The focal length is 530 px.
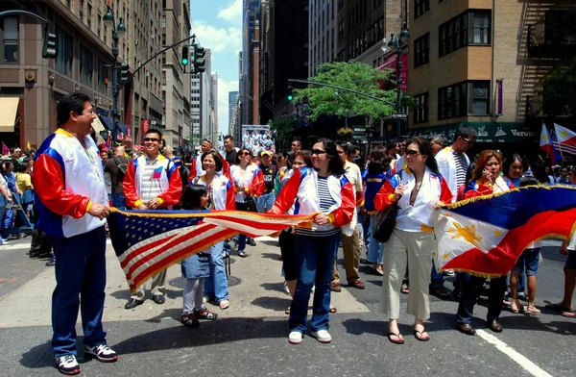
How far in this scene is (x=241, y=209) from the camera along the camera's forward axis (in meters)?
10.0

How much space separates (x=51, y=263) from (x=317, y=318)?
19.5 feet

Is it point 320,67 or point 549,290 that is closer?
point 549,290

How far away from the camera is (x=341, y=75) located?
35.6 metres

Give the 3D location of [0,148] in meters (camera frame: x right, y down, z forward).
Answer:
(-15.61, -2.16, 28.78)

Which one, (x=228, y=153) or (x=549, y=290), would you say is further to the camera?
(x=228, y=153)

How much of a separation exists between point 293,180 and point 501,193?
213cm

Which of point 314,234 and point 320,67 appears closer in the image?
point 314,234

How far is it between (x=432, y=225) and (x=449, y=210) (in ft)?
0.82

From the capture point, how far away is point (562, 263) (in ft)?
32.6

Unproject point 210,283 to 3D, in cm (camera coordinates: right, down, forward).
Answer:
(-95, 116, 650)

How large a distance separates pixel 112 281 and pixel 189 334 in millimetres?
2906

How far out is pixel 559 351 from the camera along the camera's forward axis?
5047 mm

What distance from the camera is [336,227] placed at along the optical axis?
16.8ft

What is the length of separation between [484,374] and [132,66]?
179 feet

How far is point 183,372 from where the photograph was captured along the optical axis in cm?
438

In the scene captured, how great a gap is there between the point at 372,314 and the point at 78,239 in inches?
135

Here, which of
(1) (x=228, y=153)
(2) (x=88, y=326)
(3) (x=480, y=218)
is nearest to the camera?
(2) (x=88, y=326)

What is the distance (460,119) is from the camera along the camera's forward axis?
29391 mm

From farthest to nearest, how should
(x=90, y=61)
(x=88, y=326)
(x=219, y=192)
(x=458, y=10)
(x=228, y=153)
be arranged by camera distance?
(x=90, y=61) → (x=458, y=10) → (x=228, y=153) → (x=219, y=192) → (x=88, y=326)

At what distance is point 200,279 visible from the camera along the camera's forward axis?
18.4ft

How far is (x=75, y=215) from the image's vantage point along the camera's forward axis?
414 cm

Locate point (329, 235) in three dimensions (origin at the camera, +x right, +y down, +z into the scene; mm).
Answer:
(401, 447, 5094)
